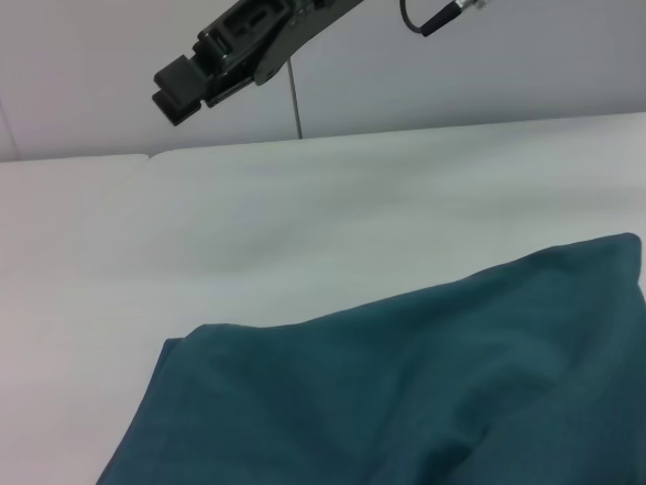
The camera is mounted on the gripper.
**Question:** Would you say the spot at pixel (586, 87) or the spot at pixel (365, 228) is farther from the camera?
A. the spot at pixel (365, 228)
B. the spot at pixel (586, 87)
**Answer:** B

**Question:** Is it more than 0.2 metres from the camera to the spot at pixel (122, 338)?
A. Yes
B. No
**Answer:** A

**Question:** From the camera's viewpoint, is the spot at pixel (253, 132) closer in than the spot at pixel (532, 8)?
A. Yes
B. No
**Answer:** B

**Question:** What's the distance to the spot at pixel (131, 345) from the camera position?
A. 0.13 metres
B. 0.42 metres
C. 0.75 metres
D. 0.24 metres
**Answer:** B

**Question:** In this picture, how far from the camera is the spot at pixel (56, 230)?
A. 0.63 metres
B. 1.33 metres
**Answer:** A

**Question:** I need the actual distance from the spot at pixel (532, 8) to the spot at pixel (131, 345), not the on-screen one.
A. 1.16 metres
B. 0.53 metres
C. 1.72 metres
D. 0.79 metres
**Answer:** B

